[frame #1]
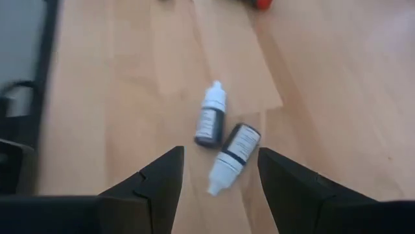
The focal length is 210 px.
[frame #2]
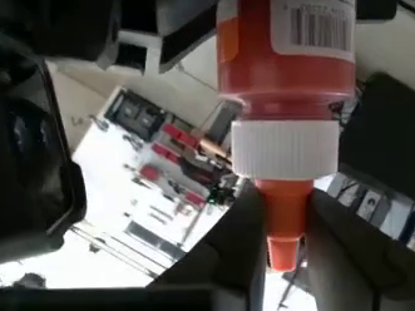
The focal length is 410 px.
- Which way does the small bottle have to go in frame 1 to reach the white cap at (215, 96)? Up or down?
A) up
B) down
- A
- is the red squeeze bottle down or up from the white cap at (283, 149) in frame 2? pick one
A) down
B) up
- B
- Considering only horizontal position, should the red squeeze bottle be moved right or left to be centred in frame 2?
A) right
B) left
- B
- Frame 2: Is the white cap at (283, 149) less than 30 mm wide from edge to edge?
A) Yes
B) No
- A
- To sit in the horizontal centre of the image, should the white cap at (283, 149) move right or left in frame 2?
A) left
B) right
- A
